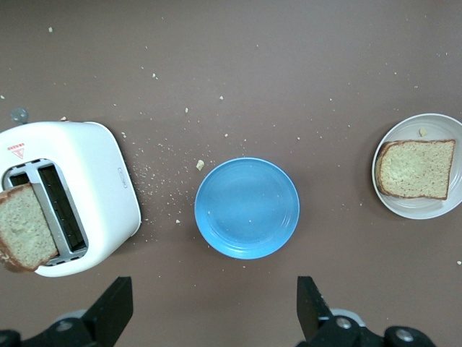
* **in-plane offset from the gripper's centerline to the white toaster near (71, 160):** 212 millimetres left, then 65 millimetres up
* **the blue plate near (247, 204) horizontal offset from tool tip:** 38 millimetres right
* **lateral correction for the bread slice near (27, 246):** left
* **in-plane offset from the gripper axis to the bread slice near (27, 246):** 254 millimetres left, then 44 millimetres down
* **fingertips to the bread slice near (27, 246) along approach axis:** 188 millimetres
